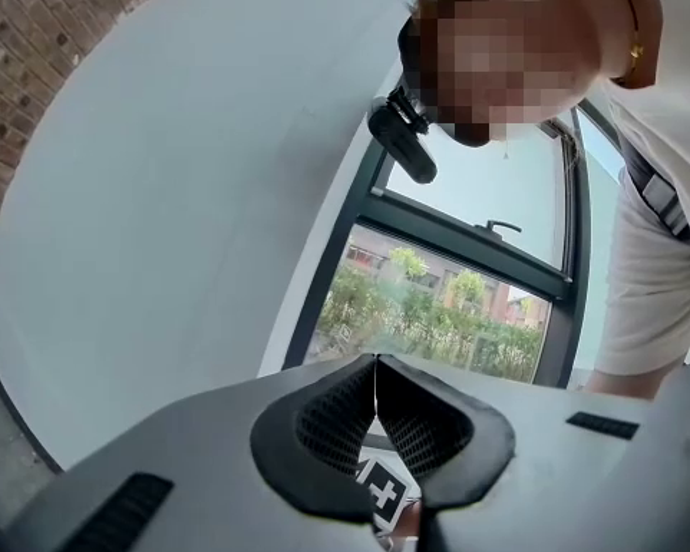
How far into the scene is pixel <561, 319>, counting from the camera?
I'd say 601 millimeters.
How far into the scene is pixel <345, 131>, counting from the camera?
I'd say 272 millimeters.
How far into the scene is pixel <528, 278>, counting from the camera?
I'd say 600 millimeters.
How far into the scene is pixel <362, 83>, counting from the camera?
I'd say 276 millimeters.
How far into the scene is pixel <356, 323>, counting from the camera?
I'd say 660 millimeters.
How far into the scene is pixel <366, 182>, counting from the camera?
I'd say 533 millimeters.
